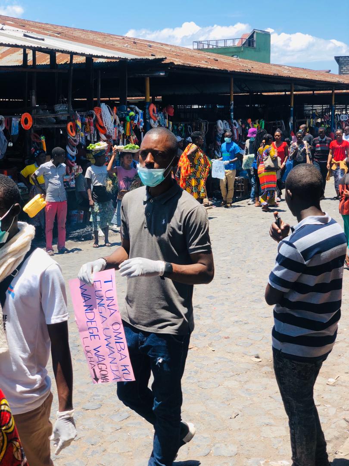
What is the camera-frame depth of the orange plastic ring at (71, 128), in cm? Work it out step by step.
Edge pixels: (70, 121), (71, 137)
Actual span parallel to the image plane ≈ 32.5 cm
Span in the image = sqrt((71 - 70)^2 + (137 - 121)^2) = 16 px
Focal length ≈ 560 px
Depth = focal length * actual span / span in the image = 560 * 32.5 / 16 = 1137.5 cm
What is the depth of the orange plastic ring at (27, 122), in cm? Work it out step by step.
Edge pixels: (26, 112), (26, 130)
Actual span parallel to the image plane ≈ 33.7 cm
Span in the image = 130 - 112 = 18 px
Depth = focal length * actual span / span in the image = 560 * 33.7 / 18 = 1048.4 cm
